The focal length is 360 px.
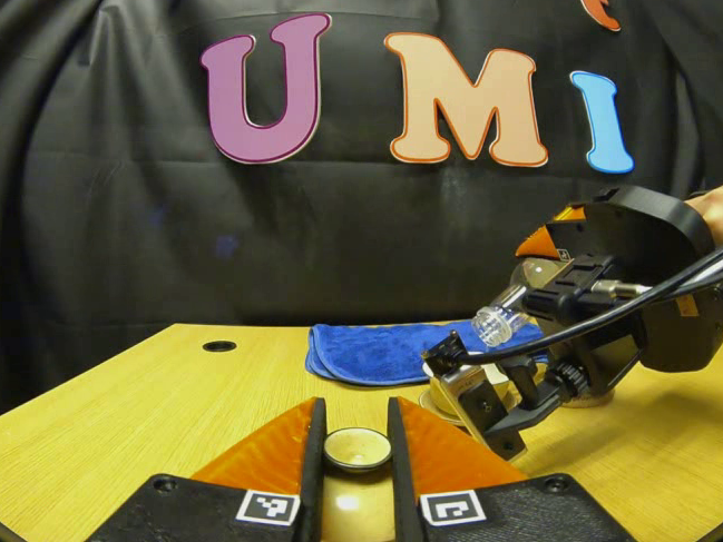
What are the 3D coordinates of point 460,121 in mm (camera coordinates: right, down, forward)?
(193, -322, 610)

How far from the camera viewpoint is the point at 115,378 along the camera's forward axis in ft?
1.099

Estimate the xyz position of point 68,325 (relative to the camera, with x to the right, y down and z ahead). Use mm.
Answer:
(-574, 136, 520)

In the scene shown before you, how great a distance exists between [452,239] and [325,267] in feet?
0.798

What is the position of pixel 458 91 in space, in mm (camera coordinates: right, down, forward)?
(194, -398, 601)

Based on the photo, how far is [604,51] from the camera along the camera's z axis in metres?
0.627

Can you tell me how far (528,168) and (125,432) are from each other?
2.576ft

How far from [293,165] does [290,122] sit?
0.298 feet

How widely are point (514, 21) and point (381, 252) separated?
2.373 feet

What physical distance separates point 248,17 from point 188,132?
0.331 meters

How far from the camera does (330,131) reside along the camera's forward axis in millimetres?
597

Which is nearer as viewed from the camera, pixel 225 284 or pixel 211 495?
pixel 211 495

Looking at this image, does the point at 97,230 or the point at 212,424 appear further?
the point at 97,230

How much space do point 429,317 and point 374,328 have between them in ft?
0.648

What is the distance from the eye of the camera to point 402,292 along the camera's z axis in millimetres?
663

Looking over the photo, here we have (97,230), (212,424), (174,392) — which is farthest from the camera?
(97,230)

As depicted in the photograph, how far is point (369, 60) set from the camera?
22.97 inches

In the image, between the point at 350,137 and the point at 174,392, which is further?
the point at 350,137

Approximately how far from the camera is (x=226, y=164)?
0.593 metres

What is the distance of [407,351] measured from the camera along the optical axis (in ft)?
1.401

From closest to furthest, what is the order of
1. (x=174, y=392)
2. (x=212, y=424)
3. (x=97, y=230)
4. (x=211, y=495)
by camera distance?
1. (x=211, y=495)
2. (x=212, y=424)
3. (x=174, y=392)
4. (x=97, y=230)

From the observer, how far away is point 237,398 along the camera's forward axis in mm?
336

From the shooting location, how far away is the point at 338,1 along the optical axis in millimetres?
561
